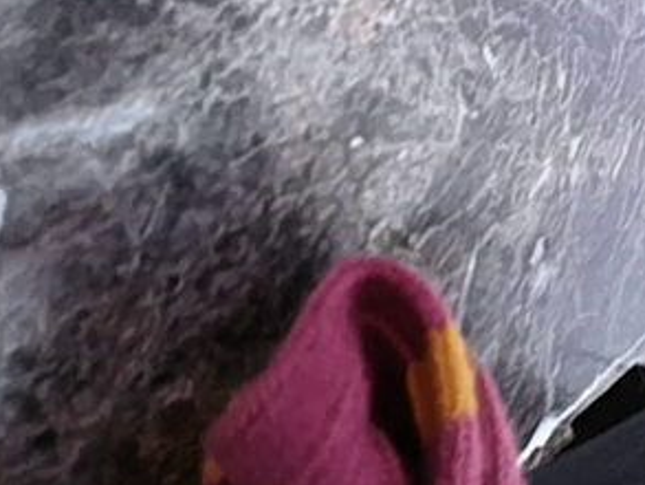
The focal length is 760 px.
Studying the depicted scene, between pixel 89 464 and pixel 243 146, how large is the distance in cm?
4.0

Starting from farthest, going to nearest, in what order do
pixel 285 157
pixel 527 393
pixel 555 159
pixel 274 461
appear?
1. pixel 527 393
2. pixel 555 159
3. pixel 285 157
4. pixel 274 461

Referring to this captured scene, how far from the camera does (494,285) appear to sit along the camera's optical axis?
0.149 metres

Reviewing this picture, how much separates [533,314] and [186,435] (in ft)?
0.345

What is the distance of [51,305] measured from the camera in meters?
0.071

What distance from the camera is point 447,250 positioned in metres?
0.129

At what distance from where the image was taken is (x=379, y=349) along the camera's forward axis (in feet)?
0.267

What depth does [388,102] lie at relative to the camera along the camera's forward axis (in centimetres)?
10.3

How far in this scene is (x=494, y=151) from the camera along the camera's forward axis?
0.131m

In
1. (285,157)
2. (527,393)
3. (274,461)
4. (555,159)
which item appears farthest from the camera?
(527,393)

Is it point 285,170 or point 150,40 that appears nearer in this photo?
point 150,40

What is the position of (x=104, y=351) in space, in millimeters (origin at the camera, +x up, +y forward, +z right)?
(-12, 78, -23)

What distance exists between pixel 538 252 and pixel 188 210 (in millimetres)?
103

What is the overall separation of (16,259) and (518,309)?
122mm

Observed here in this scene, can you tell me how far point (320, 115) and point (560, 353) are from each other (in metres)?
0.134

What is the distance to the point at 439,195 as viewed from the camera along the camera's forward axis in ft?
0.397

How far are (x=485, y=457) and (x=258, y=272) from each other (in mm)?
36

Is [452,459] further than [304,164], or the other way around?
[304,164]

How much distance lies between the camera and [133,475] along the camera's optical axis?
0.087 m

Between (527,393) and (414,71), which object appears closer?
(414,71)

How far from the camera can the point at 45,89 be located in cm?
6.3

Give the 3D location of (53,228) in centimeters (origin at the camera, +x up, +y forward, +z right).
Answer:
(0.1, 6.8, -2.5)

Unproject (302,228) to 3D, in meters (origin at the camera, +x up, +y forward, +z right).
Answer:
(0.002, 0.097, -0.003)
